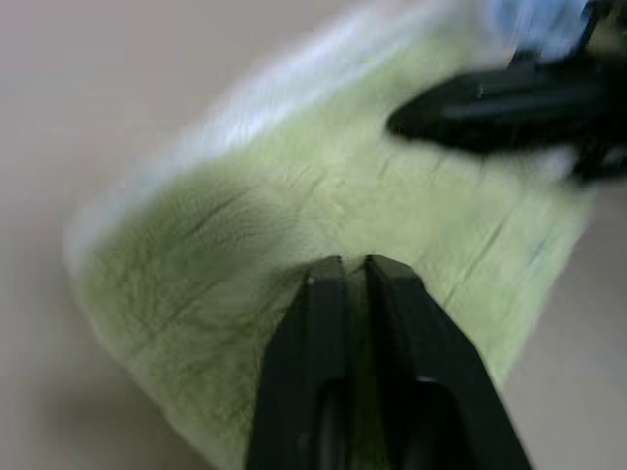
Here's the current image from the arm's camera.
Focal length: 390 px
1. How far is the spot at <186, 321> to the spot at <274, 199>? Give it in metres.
0.041 m.
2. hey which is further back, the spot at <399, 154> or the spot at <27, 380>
The spot at <399, 154>.
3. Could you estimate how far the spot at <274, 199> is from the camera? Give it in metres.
0.110 m.
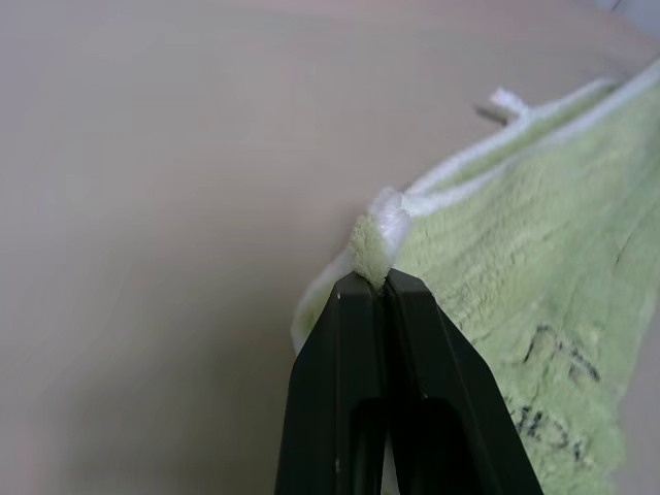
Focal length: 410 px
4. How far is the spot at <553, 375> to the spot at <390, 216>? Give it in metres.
0.067 m.
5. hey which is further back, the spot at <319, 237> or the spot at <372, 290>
The spot at <319, 237>.
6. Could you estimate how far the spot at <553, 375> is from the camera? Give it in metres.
0.115 m.
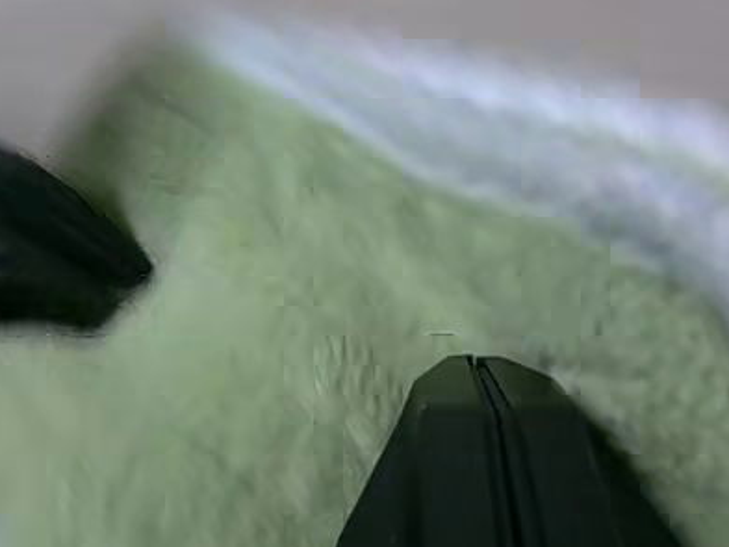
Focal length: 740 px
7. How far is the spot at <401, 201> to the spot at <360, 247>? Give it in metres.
0.009 m.
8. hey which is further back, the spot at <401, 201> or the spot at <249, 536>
The spot at <401, 201>.
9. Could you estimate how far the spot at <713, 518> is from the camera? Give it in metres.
0.069 m.
